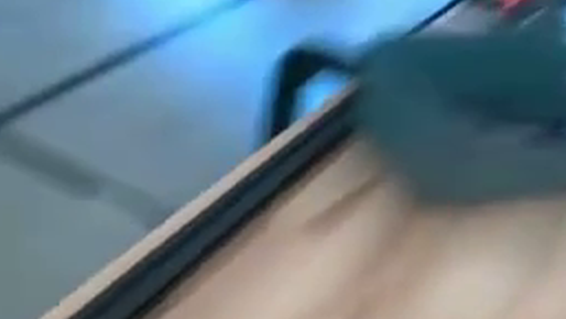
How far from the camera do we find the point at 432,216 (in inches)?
20.82

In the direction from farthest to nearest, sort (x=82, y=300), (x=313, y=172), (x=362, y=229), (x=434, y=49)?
(x=434, y=49) > (x=313, y=172) > (x=362, y=229) > (x=82, y=300)

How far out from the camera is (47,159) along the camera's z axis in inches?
81.34

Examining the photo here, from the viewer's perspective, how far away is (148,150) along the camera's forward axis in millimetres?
2172

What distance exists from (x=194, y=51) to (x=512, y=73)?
2.222 metres

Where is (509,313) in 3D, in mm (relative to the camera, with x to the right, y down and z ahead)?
(139, 96, 449)

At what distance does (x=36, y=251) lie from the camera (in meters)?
1.722

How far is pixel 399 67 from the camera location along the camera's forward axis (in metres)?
0.615

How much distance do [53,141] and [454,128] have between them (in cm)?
184.0

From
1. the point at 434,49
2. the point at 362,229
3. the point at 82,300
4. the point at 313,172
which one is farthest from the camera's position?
the point at 434,49

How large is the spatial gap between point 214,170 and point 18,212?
581 millimetres

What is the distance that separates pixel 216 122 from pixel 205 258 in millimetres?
1922

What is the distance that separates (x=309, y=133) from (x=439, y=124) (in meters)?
0.112

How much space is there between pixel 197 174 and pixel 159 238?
165.1 cm

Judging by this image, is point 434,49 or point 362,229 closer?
point 362,229

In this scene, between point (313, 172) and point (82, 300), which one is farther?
point (313, 172)

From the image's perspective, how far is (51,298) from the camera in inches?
62.60

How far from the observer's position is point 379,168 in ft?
1.892

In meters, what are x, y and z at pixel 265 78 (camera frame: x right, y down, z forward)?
(-0.072, -0.289, 2.659)

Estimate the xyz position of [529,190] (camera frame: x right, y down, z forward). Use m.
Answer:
(0.185, 0.025, 0.565)

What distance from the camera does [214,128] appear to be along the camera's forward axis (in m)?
2.319

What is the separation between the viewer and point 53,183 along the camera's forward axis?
6.475 feet
